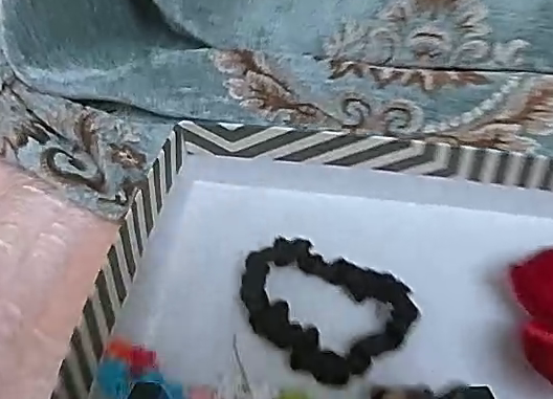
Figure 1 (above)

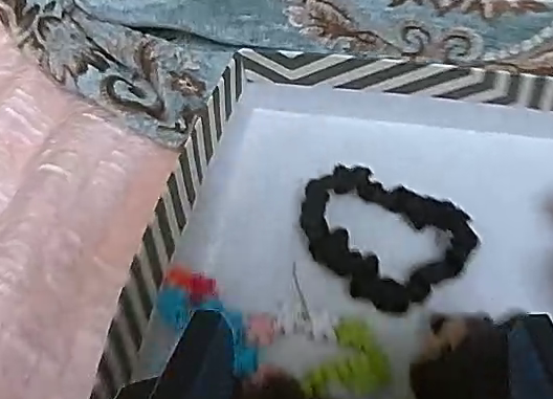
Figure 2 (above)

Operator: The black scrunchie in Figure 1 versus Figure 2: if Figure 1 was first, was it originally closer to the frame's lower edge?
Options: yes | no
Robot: yes
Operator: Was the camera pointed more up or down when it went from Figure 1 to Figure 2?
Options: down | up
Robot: down
